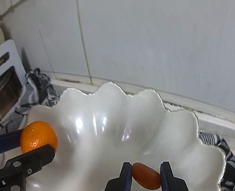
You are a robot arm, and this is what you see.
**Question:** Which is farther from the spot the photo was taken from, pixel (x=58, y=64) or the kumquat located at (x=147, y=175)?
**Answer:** pixel (x=58, y=64)

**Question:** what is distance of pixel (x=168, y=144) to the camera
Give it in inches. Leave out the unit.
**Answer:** 7.1

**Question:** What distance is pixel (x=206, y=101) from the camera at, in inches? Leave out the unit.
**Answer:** 7.4

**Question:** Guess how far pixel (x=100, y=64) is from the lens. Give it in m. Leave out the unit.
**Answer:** 0.244

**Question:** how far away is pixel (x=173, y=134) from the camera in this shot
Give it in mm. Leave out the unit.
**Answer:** 178

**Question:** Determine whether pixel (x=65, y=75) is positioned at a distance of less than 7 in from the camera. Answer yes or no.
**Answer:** no

